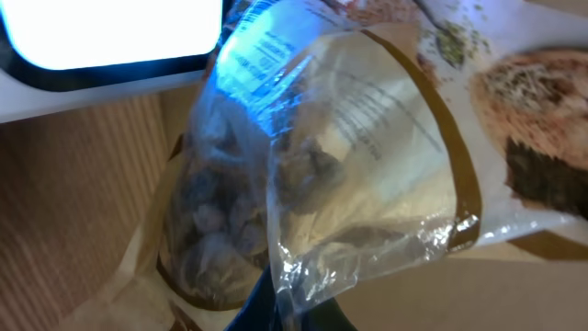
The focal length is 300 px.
Input: How much distance separates the camera from point x=233, y=125? Give it in cm. Roughly is fine.
Output: Roughly 9 cm from the viewpoint.
Input: Kindly provide the distance between point x=233, y=125 and point x=35, y=244. Give it in cm. Roughly is fine.
Output: Somewhere around 17 cm.
Input: point x=35, y=244 further from lens than point x=239, y=176
(Y/N)
Output: Y
Input: Taking 20 cm as the threshold, is point x=275, y=136 beyond it from the camera? (Y/N)
Output: N
Input: Does point x=209, y=26 fall at a range of less than 30 cm from the camera? (Y/N)
Output: Y
